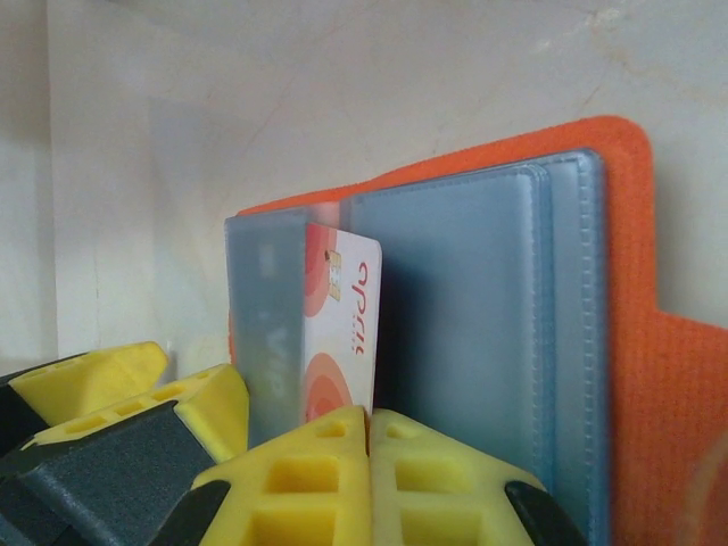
the credit card at pixel 341,330 depth value:
4.1 inches
depth at the spot at pixel 24,160:
21.2 inches
the spot at pixel 173,315 camera range:
9.3 inches
camera depth of the spot at pixel 677,122:
2.8 inches
depth to the spot at pixel 139,438:
4.7 inches
point-to-point distance the spot at pixel 173,315–the credit card at pixel 341,330:
6.4 inches
d(the spot at pixel 24,160, the spot at pixel 181,451):
22.8 inches
